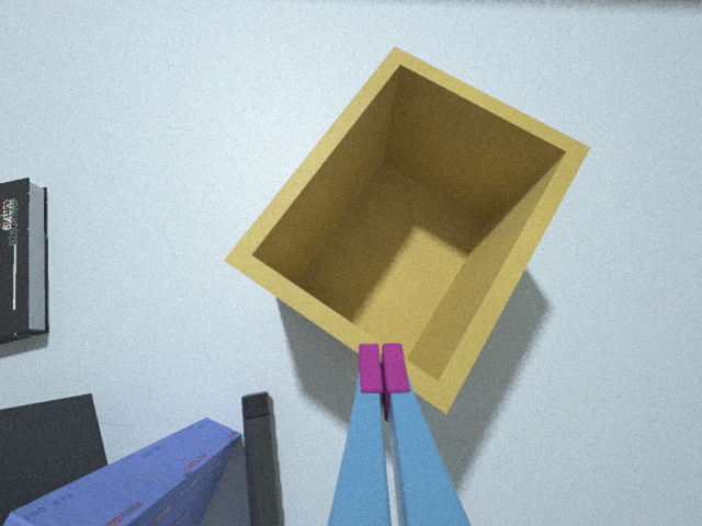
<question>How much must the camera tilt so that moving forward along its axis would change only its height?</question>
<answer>15 deg</answer>
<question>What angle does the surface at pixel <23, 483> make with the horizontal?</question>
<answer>90 deg</answer>
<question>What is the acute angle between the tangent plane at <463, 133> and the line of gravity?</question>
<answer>0 deg</answer>
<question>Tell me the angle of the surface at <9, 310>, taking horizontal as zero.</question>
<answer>0 deg</answer>
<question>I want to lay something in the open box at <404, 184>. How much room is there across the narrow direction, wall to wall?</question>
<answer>4 inches</answer>
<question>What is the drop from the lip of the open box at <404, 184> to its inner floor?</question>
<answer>4 inches</answer>
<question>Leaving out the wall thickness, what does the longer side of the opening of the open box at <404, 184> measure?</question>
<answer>5 inches</answer>
